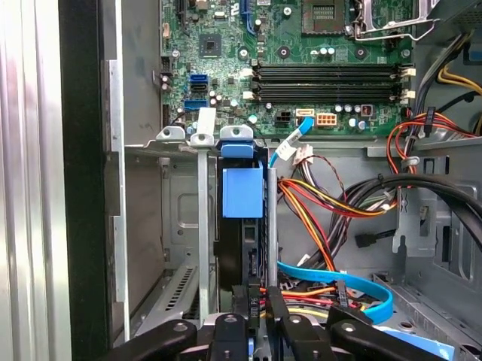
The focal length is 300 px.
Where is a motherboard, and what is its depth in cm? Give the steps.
Pixel: (275, 63)
Opposite edges: (161, 68), (410, 68)
Span in pixels = 410 - 161 = 249 px
Real span ≈ 23.5 cm
Depth = focal length × real span / span in pixels = 300 × 23.5 / 249 = 28.3 cm
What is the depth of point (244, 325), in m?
0.103
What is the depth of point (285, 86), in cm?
28.8
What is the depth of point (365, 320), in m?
0.117
